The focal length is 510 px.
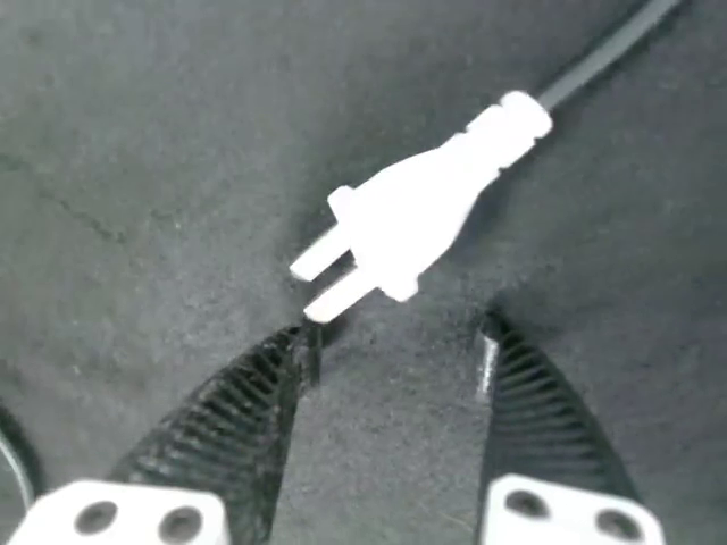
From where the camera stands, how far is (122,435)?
145 mm

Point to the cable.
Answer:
[602,51]

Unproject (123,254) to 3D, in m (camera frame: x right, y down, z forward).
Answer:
(-0.052, -0.002, 0.116)

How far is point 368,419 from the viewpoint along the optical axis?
138 millimetres

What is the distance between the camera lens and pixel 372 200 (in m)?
0.095

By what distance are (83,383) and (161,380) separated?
22mm

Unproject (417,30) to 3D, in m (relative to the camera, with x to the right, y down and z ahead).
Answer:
(0.010, -0.040, 0.089)

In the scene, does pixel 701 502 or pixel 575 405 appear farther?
pixel 701 502

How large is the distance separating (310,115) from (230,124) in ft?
0.052

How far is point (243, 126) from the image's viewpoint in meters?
0.099

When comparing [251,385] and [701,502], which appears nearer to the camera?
[251,385]

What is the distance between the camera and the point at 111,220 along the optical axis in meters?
0.111

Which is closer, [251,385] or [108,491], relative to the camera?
[108,491]

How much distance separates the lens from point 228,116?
99mm

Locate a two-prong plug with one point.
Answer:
(415, 217)

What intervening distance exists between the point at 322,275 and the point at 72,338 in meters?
0.066

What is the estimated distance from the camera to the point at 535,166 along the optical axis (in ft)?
0.331

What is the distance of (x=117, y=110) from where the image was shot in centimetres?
10.0

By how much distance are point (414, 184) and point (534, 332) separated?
1.98 inches
